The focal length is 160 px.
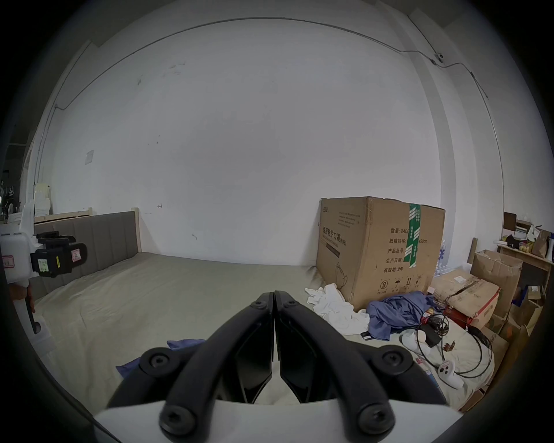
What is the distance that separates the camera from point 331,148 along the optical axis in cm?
108.7

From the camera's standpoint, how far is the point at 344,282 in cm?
67.6

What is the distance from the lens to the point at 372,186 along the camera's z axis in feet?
3.69

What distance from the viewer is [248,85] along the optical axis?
1008 mm

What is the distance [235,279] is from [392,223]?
2.751ft

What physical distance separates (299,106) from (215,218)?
1.05 metres

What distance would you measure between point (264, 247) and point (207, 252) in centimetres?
43.7

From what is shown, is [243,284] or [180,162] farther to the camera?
[180,162]

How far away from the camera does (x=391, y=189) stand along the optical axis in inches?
44.42

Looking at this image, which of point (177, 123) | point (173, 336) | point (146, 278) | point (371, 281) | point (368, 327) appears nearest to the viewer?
point (173, 336)

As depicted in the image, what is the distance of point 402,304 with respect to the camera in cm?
47.6

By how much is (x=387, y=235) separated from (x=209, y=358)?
67.5 cm

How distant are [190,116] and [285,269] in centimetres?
139.4

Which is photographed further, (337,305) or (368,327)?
(337,305)

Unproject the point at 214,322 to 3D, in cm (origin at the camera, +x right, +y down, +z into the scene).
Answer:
(-23.2, 37.4, 50.9)

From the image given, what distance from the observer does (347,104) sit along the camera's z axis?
103.4cm

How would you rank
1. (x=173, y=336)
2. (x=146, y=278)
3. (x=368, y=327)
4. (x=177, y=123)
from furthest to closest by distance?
(x=177, y=123), (x=146, y=278), (x=368, y=327), (x=173, y=336)

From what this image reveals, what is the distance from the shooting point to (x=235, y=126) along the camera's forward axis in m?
1.05

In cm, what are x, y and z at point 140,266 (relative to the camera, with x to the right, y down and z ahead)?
(-92.5, 30.4, 83.1)

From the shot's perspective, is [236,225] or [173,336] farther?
[236,225]

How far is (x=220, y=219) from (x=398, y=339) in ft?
3.99

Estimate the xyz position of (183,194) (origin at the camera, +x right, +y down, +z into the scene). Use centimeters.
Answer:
(-70.6, -20.6, 110.7)

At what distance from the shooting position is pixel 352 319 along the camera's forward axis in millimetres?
505
